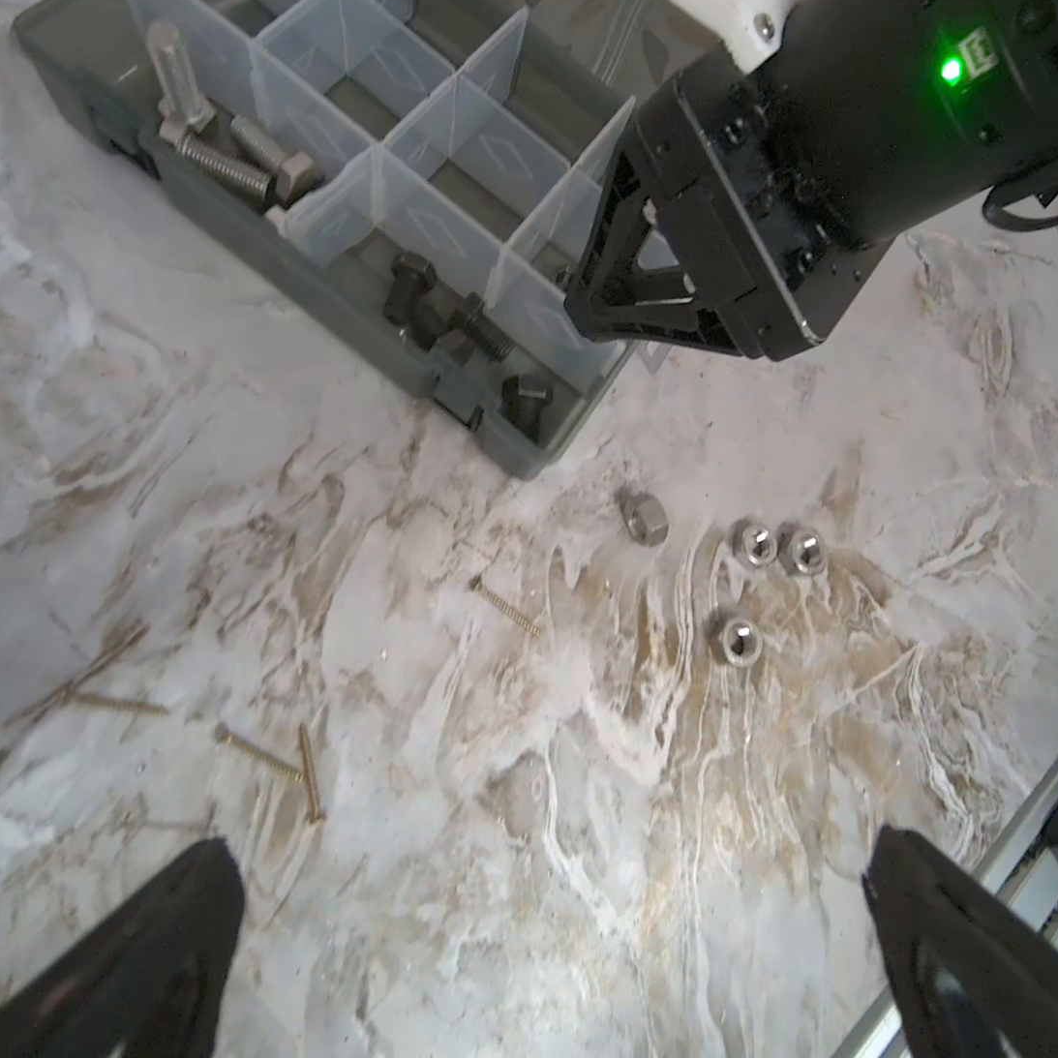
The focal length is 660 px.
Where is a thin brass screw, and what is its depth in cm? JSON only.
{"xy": [477, 584], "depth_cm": 32.3}
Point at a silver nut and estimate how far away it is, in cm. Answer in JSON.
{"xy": [645, 519], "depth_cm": 33.7}
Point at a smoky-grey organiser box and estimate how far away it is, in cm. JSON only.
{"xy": [348, 39], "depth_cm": 35.2}
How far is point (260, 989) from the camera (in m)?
0.259
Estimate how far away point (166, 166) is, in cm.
29.7
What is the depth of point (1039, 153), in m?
0.133
